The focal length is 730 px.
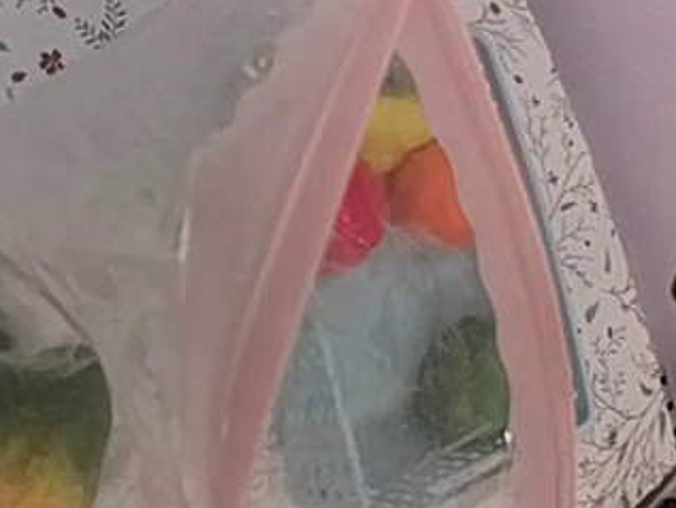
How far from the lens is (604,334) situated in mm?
641

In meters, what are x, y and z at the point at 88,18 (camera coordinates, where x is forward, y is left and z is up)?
(0.419, 0.153, 0.149)

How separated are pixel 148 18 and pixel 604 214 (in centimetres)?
47.0

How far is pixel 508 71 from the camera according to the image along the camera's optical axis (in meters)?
0.648

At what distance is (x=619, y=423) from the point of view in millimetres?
630

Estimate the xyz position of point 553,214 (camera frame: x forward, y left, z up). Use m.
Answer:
(0.634, -0.193, 0.034)

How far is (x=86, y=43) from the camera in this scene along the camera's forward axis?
414 millimetres

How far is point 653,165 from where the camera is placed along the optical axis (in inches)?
27.69

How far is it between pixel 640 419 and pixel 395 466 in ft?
1.074

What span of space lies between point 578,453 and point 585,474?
2.0cm

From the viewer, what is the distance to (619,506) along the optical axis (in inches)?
23.91

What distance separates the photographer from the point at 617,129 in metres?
0.725

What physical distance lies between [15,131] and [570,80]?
584mm

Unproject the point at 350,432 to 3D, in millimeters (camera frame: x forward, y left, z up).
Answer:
(438, -9, -109)

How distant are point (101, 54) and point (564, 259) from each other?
42.5 cm

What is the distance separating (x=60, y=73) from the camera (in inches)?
15.66

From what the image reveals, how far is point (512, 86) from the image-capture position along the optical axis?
2.120 ft
